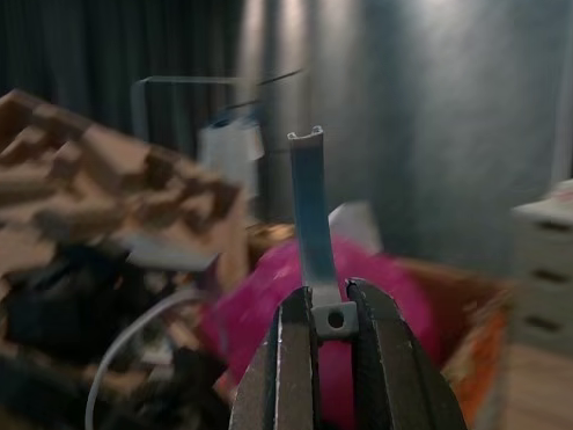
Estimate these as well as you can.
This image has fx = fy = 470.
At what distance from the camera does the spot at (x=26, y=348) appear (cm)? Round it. Its depth is about 31 centimeters.
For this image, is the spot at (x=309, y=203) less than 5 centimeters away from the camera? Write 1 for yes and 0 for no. 0
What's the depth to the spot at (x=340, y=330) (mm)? The camera is 97 millimeters from the spot at (x=340, y=330).
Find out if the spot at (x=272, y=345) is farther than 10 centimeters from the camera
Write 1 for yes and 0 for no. 0
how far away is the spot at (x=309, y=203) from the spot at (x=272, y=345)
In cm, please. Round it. About 4 centimeters, straight-line.
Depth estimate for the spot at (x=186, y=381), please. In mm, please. Looks like 280 millimeters.
